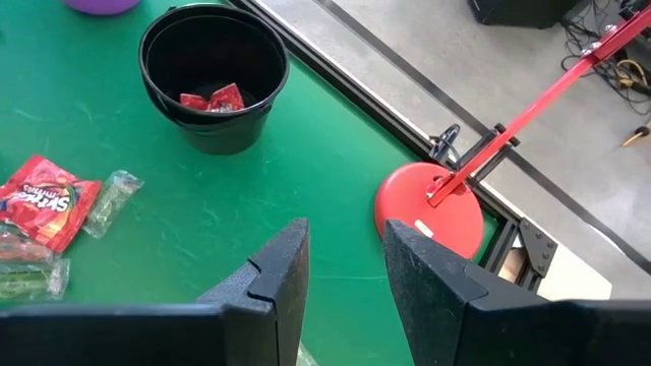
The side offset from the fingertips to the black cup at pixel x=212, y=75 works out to 15.9 cm left.
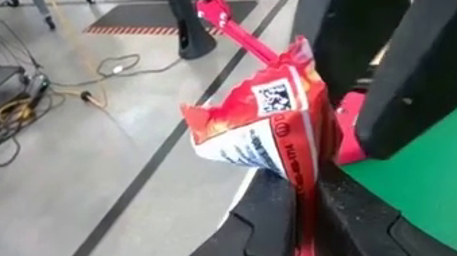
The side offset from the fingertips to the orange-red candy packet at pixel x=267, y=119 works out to 0.9 cm left.
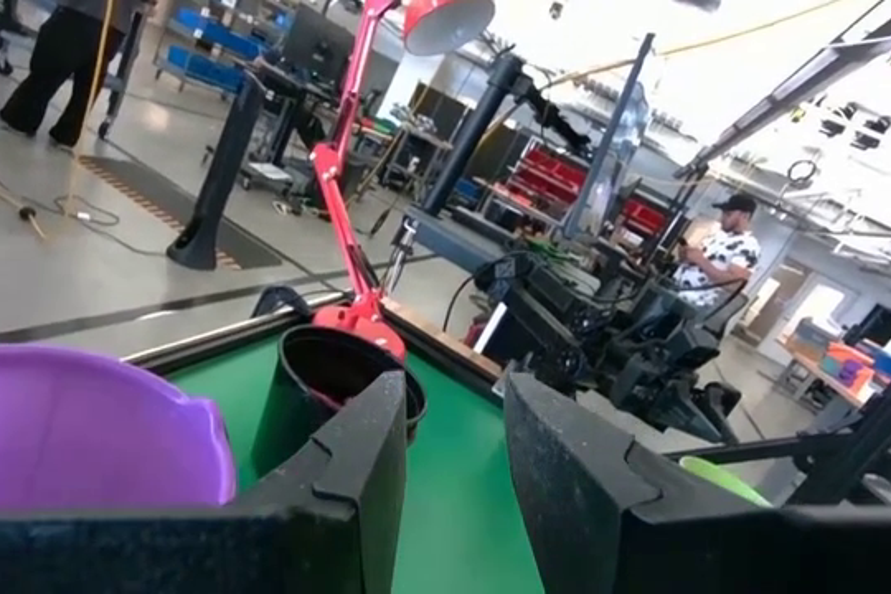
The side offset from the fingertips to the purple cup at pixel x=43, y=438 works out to 22.0 cm left.
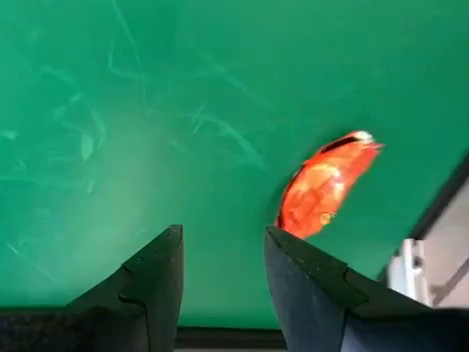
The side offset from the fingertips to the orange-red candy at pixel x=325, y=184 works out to 6.4 cm right.
